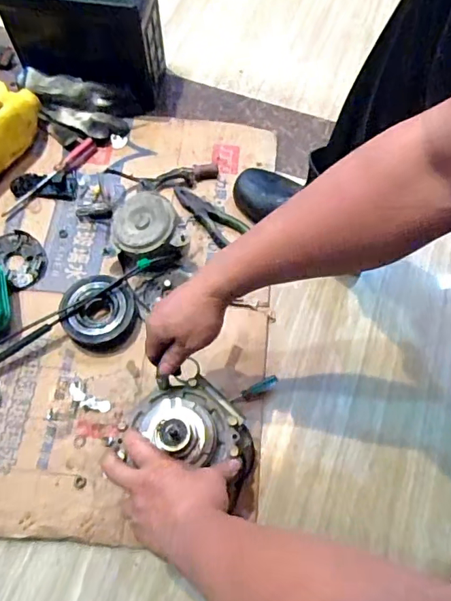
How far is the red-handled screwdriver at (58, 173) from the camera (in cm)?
78.1
